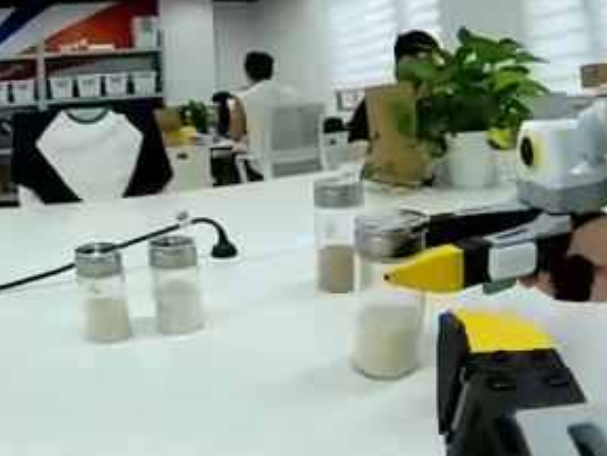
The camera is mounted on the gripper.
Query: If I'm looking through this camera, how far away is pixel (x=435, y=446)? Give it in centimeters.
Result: Roughly 24.5 cm from the viewpoint.
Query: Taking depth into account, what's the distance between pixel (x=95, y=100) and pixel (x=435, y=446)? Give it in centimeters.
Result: ~497.6 cm
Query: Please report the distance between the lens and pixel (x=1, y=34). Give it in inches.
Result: The depth is 152.2 in.
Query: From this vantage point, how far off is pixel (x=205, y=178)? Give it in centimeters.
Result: The camera is 287.3 cm from pixel (x=205, y=178).
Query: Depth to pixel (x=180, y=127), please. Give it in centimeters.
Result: I'd say 287.7 cm.
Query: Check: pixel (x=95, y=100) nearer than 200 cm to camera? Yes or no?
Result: No
